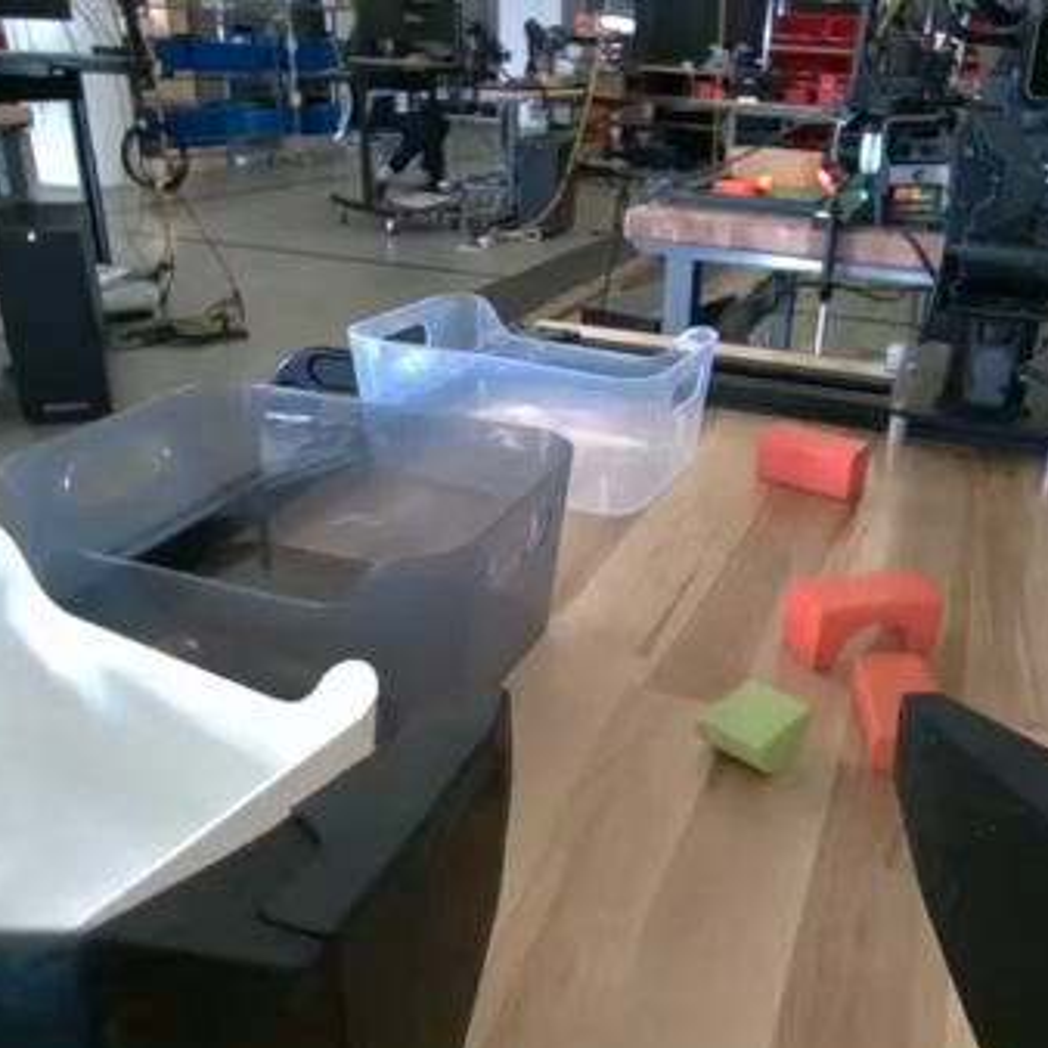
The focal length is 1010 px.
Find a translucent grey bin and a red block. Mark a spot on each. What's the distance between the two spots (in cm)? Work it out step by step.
Translucent grey bin: pixel (289, 531), depth: about 52.1 cm
Red block: pixel (848, 603), depth: about 43.0 cm
Gap in the image plane: about 27.2 cm
Depth gap = 52.1 - 43.0 = 9.1 cm
Distance = sqrt(gap in the image plane^2 + depth gap^2) = sqrt(27.2^2 + 9.1^2) = 28.7 cm
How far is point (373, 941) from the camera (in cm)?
6.3
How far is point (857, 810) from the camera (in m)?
0.35
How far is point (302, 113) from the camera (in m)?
4.40
